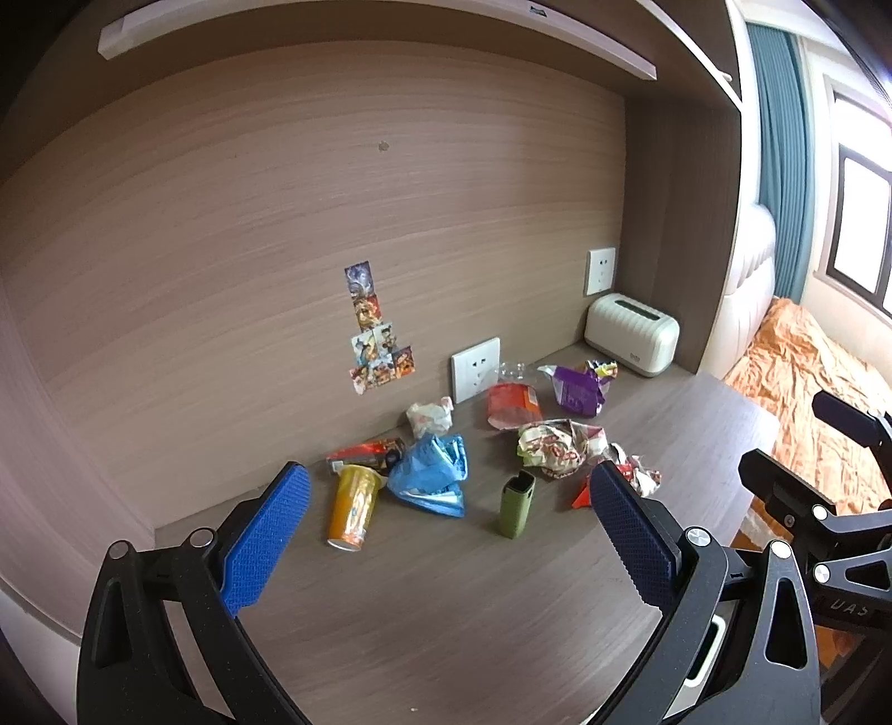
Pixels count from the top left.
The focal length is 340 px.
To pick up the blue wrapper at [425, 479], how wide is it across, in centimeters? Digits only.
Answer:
8.4
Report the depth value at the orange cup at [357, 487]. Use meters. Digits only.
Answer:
0.352
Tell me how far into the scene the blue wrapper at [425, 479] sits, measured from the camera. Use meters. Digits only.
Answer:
0.348
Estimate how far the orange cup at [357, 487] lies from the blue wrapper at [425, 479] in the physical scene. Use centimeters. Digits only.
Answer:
7.6
